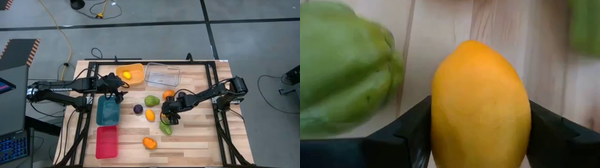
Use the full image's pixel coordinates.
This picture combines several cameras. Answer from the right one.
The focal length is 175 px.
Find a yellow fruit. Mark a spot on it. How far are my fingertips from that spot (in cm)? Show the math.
Where the fingertips would meet: pixel (475, 104), depth ~ 10.9 cm
Yellow fruit: pixel (480, 99), depth ~ 7.6 cm
Forward = object depth - fingertip depth = 7.6 - 10.9 = -3.3 cm
Right of the fingertips ~ -0.1 cm
Down from the fingertips ~ -0.8 cm
Distance = sqrt(forward**2 + right**2 + down**2) = sqrt((-3.3)**2 + (-0.1)**2 + (-0.8)**2) = 3.4 cm
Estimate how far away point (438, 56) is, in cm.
13.3
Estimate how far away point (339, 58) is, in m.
0.075
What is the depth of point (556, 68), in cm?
13.9
